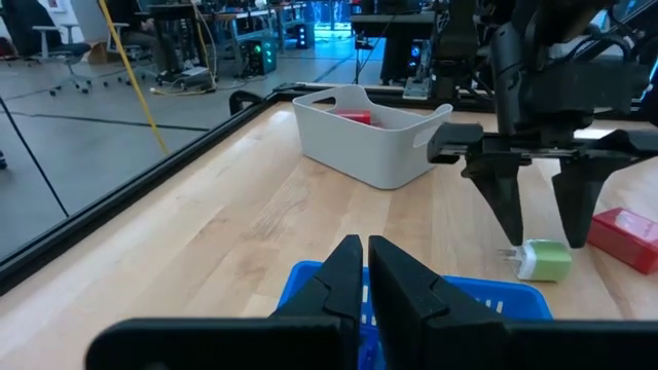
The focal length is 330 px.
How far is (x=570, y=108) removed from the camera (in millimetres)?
235

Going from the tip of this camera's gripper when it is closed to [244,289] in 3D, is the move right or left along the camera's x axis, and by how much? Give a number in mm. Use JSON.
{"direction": "left", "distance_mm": 85}

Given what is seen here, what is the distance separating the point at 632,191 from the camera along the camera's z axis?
399mm

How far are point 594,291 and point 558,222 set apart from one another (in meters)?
0.10

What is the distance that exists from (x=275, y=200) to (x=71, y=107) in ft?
14.97

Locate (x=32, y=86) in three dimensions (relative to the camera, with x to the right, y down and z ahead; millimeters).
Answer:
(-4052, -1374, 4458)

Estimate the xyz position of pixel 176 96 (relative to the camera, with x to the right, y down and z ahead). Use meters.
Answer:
(-1.915, -1.137, 4.078)

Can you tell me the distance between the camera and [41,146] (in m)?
2.81

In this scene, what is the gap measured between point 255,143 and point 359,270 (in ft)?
1.66

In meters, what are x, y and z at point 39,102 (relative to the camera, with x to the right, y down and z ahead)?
(-3.525, -1.039, 3.971)

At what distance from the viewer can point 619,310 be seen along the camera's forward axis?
255 mm

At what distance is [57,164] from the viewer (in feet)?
8.16

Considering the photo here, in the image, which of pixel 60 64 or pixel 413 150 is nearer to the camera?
pixel 413 150

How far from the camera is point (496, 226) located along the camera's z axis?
0.35 m

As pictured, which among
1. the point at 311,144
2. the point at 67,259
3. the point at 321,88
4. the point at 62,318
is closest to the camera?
the point at 62,318

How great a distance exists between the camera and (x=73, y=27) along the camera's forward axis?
443.1 cm

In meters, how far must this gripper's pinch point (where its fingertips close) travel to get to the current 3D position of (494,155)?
0.20

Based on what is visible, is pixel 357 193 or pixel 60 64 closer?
pixel 357 193

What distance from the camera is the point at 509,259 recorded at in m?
0.30

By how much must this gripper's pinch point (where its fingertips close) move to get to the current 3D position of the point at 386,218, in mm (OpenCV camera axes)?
(49, 14, 256)

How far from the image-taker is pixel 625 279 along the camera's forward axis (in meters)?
0.28

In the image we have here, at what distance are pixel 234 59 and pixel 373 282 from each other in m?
5.19

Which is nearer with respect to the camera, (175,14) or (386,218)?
(386,218)

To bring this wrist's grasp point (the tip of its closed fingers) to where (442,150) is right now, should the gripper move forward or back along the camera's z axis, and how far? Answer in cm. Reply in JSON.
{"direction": "forward", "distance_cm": 17.5}

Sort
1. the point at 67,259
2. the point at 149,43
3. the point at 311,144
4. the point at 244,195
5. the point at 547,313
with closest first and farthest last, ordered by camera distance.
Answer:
1. the point at 547,313
2. the point at 67,259
3. the point at 244,195
4. the point at 311,144
5. the point at 149,43

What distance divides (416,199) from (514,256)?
0.12m

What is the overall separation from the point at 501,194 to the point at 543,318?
118 millimetres
